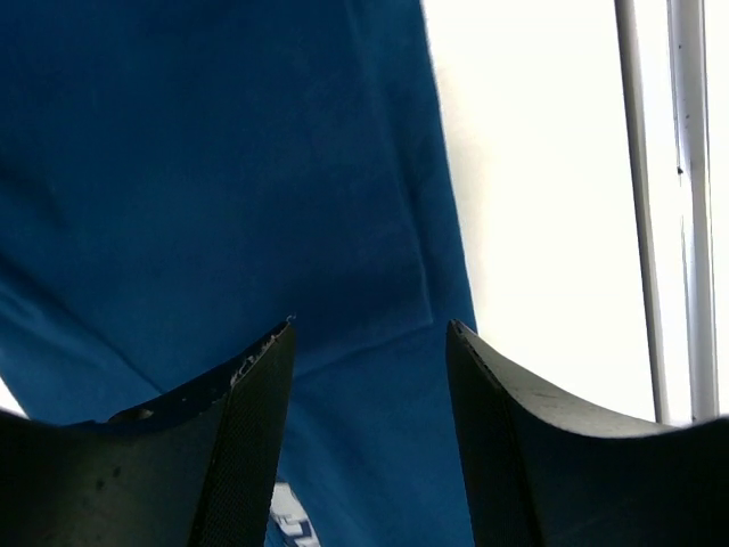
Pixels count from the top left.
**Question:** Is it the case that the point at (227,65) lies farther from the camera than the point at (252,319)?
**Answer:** no

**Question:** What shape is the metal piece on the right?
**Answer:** Long, straight and narrow

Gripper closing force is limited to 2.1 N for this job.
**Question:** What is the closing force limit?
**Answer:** The closing force limit is 2.1 N.

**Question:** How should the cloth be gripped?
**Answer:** Pinch an edge or fold gently

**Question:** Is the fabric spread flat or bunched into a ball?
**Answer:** It is spread mostly flat, with some creases.

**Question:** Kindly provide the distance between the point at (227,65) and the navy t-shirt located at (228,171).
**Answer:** About 3.7 cm, straight-line.

